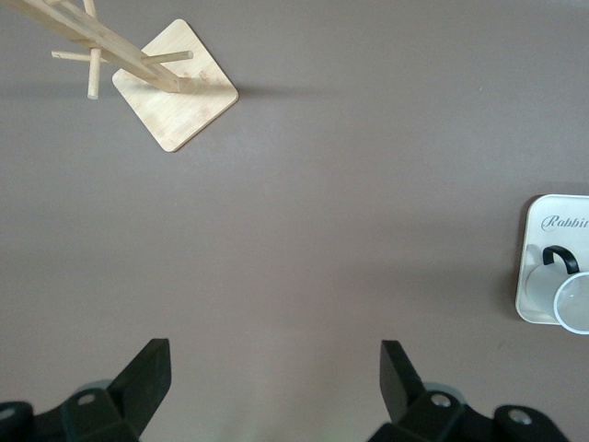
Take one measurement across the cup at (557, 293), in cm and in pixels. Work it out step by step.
Real span ~ 11.2 cm
Endpoints: (557, 246), (557, 320)
Span in pixels = 320 - 246 = 74 px
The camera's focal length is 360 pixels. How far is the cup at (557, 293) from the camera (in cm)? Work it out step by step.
Depth = focal length * real span / span in pixels = 360 * 11.2 / 74 = 54.5 cm
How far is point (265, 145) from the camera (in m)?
0.607
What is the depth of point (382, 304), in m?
0.630
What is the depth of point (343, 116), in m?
0.592
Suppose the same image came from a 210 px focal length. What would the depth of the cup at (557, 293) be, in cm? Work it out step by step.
Depth = focal length * real span / span in pixels = 210 * 11.2 / 74 = 31.8 cm
